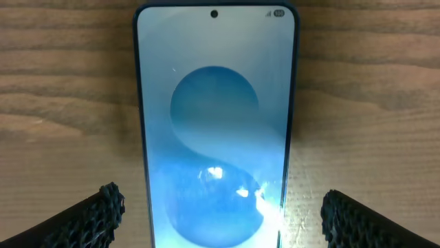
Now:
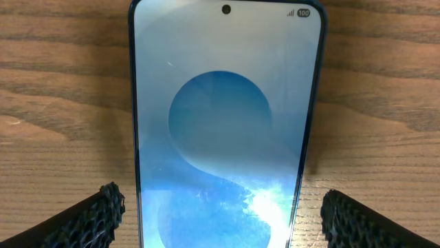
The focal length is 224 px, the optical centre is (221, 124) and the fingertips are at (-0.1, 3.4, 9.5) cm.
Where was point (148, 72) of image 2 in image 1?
[151, 71]
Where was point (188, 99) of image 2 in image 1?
[187, 92]
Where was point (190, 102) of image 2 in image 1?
[189, 95]
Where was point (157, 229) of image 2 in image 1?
[165, 211]
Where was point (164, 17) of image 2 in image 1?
[163, 24]
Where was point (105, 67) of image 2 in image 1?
[114, 69]
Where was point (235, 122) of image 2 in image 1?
[228, 110]
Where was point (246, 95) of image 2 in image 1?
[236, 87]
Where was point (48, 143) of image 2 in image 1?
[67, 139]
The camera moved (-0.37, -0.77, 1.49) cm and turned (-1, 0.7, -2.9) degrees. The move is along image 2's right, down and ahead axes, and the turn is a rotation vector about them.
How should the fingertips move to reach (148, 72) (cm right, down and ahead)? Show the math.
Match in image 1: (151, 71)
Lens distortion: small
With the camera's turn undone = (151, 71) rotated by (1, -0.7, 2.9) degrees = (151, 63)
Disparity in y = 63 − 72 = -9 px, too small to triangulate
Depth ≈ 8.9 cm
Right of the camera = (x − centre x) × depth / focal length = (148 − 221) × 8.9 / 224 = -2.9 cm
Down from the camera = (y − centre y) × depth / focal length = (72 − 124) × 8.9 / 224 = -2.1 cm
From the fingertips = (right, down, depth) − fingertips = (-2.9, -2.1, 8.9) − (-0.1, 3.4, 9.5) = (-2.8, -5.5, -0.6) cm
Would the fingertips close on that exact spot? no
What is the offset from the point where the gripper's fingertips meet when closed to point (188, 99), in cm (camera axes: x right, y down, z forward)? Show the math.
Match in image 1: (187, 92)
Lens distortion: small
With the camera's turn undone = (187, 92) rotated by (1, -0.7, 2.9) degrees = (186, 86)
Disparity in y = 86 − 99 = -13 px
Pixels from centre = 86 − 124 = -38 px
Depth = (focal length × move down − pixels from centre × move ahead) / disparity = (224 × (-0.77) − (-38) × 1.49) / (-13) = (-172.48 − (-56.62)) / (-13) = -115.86 / (-13) = 8.9 cm
Right of the camera = (x − centre x) × depth / focal length = (188 − 221) × 8.9 / 224 = -1.3 cm
Down from the camera = (y − centre y) × depth / focal length = (99 − 124) × 8.9 / 224 = -1.0 cm
From the fingertips = (right, down, depth) − fingertips = (-1.3, -1.0, 8.9) − (-0.1, 3.4, 9.5) = (-1.2, -4.4, -0.6) cm
Would the fingertips close on that exact spot? no
